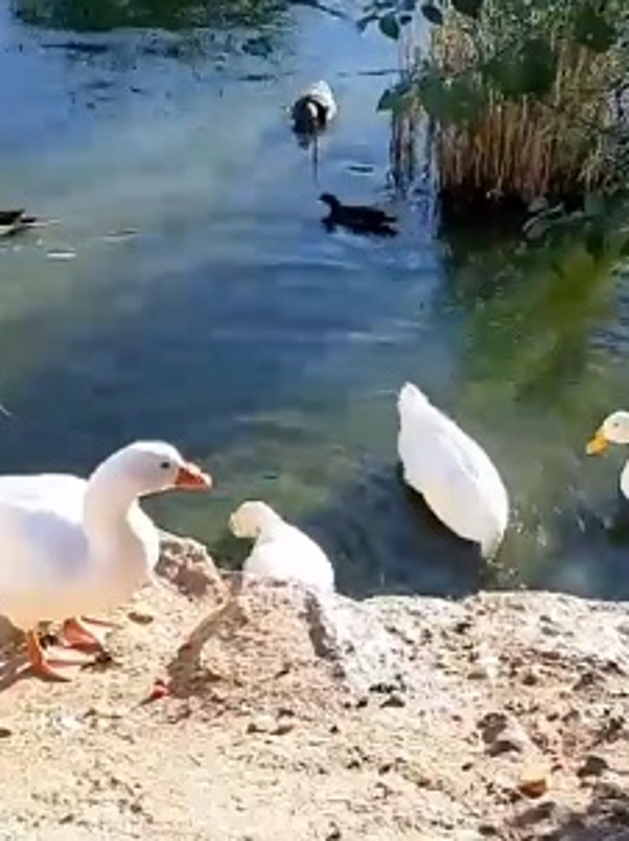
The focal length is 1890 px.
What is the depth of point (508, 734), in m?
3.220
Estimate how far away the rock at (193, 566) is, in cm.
454.3
